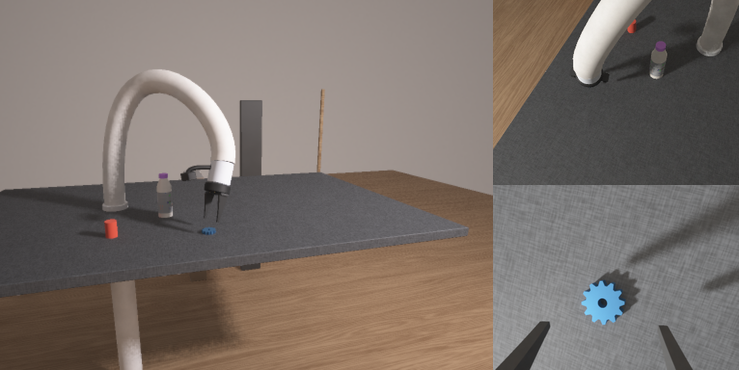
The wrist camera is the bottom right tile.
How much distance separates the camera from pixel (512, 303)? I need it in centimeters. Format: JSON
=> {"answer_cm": 18.5}
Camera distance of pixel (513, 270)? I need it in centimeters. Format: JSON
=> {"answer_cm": 18.1}
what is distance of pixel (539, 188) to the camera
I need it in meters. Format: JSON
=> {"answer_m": 0.166}
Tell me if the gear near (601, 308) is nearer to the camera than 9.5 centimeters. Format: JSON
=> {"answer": false}
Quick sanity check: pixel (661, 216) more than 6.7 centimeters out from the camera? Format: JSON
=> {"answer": true}
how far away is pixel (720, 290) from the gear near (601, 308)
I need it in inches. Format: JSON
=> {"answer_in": 4.2}
